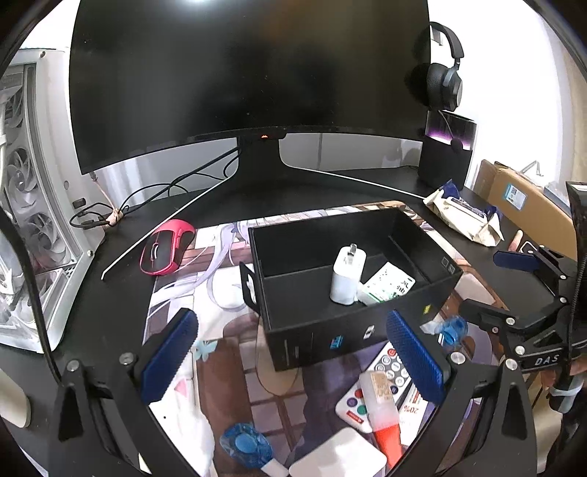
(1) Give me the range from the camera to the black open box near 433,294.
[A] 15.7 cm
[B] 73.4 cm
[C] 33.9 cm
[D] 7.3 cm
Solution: A
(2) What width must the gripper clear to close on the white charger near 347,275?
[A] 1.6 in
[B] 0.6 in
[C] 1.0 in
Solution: C
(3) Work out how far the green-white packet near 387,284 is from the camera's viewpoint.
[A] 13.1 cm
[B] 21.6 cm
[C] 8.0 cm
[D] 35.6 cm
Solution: B
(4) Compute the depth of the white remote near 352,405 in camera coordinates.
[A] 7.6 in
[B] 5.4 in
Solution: B
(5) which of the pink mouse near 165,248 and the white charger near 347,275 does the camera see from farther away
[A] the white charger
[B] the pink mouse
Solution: B
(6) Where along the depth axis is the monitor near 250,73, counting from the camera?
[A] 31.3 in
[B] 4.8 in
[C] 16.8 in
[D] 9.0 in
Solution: D
